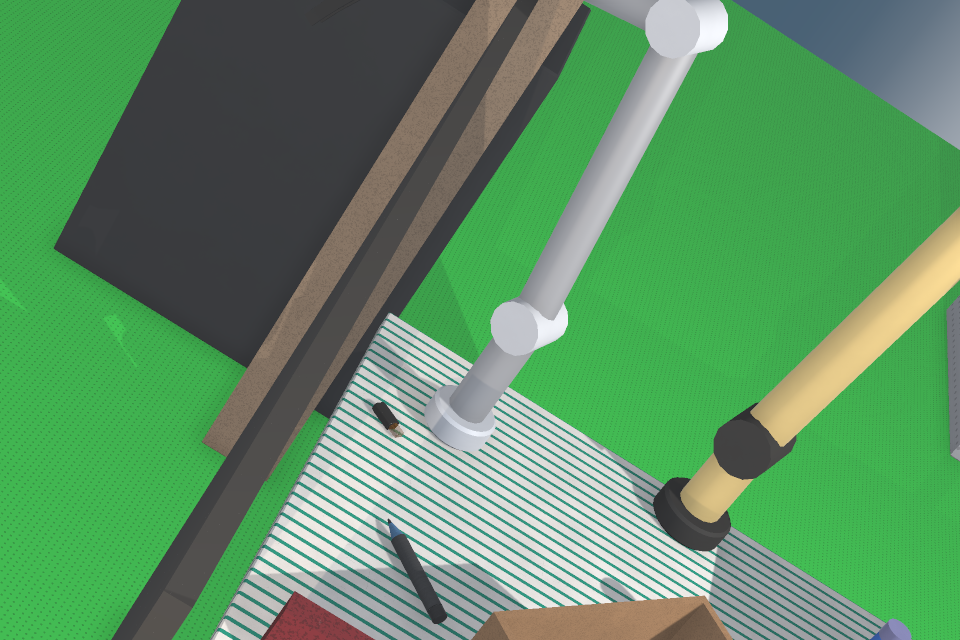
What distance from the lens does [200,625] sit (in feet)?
8.92

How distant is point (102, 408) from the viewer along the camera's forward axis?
2.96 m

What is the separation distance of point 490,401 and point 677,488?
0.995 ft

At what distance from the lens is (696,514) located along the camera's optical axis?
225.6 centimetres

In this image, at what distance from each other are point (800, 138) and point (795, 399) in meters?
3.45

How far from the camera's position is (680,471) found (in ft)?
12.26

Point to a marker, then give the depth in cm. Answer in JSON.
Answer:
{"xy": [417, 575], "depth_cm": 193.2}

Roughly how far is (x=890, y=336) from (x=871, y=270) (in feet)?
9.87

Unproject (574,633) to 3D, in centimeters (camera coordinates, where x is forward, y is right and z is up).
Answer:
(180.0, 9.5, -31.4)

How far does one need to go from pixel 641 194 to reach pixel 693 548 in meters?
2.44

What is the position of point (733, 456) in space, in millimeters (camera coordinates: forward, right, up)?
(2195, 310, -167)

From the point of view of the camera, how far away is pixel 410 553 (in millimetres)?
1949

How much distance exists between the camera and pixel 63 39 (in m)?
3.73

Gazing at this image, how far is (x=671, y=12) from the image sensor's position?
1.88m

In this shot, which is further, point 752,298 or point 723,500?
point 752,298

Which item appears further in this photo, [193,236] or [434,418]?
[193,236]

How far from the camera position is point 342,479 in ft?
6.60

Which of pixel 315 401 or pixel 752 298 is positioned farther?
pixel 752 298
